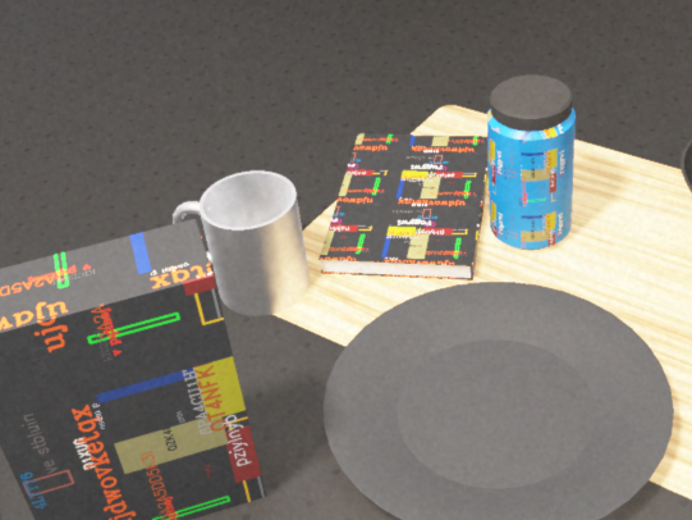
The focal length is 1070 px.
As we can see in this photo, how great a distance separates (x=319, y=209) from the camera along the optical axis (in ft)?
3.294

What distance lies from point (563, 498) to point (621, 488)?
38 millimetres

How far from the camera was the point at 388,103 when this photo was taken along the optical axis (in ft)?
3.725

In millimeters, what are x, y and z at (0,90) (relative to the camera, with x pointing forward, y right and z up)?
(1243, -399, 196)

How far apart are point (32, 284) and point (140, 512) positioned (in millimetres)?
187

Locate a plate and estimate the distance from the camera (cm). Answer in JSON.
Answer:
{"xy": [498, 411], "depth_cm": 78.5}

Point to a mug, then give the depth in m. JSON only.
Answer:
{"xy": [256, 254], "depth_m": 0.856}

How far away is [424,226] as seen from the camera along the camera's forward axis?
94.1cm

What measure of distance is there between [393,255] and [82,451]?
0.338m

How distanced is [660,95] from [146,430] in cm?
66.9

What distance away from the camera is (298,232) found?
0.879m

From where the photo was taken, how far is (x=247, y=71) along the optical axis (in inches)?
47.98

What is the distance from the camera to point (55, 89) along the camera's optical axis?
123.2cm

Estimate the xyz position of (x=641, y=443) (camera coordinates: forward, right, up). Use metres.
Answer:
(0.736, 0.203, -0.126)

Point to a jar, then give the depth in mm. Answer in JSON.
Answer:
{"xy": [531, 162], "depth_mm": 860}

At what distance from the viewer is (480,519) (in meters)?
0.704

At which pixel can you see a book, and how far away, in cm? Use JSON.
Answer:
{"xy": [409, 208], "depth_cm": 96.3}

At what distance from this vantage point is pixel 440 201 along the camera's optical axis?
96.6cm
